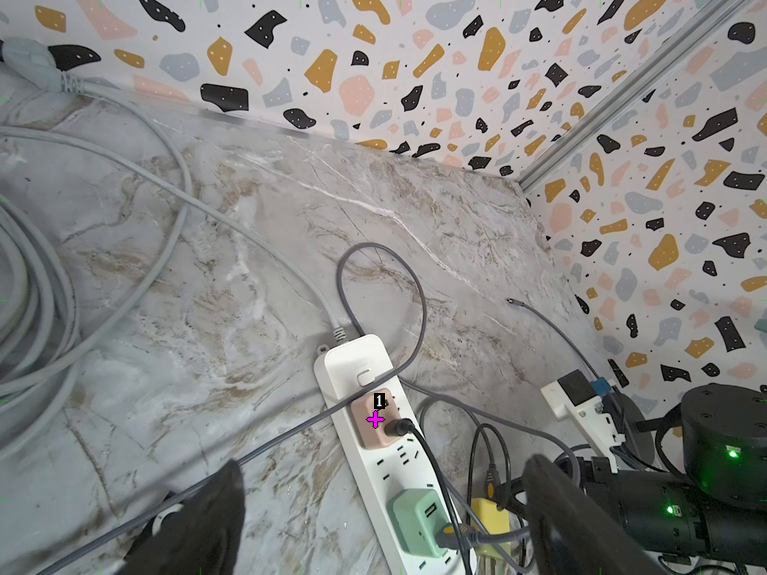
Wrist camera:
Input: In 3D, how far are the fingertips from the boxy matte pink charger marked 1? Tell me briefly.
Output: I'd put it at 0.19 m.
